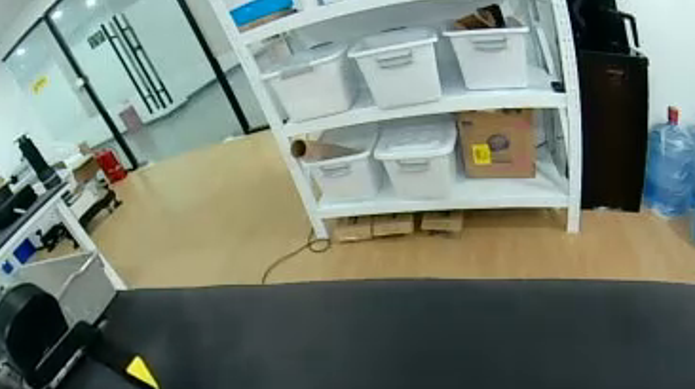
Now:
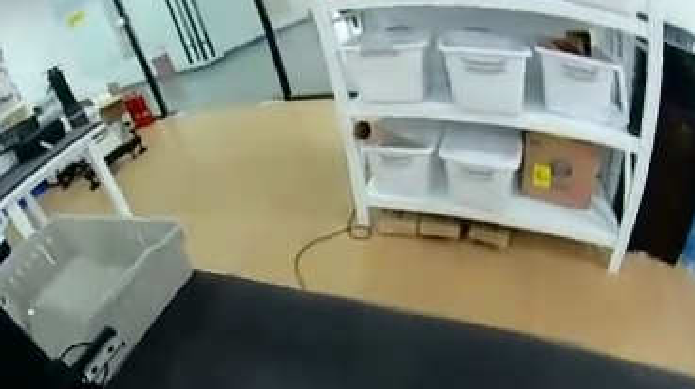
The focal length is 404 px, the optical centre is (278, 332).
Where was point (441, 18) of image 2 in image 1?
[357, 25]
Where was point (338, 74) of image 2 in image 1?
[268, 101]
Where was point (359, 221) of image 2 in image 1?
[318, 235]
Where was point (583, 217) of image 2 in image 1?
[532, 184]
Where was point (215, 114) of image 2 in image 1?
[182, 159]
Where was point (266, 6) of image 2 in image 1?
[212, 47]
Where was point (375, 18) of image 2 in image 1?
[298, 39]
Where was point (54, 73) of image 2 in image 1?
[23, 140]
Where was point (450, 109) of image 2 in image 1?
[375, 110]
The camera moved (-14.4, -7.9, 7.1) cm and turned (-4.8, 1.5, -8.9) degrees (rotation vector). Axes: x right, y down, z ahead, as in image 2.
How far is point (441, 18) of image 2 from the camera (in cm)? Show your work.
Same point in image 1: (357, 25)
Lens distortion: too large to triangulate
Depth by eye: about 117.8 cm
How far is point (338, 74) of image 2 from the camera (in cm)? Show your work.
Same point in image 1: (268, 101)
Lens distortion: too large to triangulate
Depth by eye: about 122.2 cm
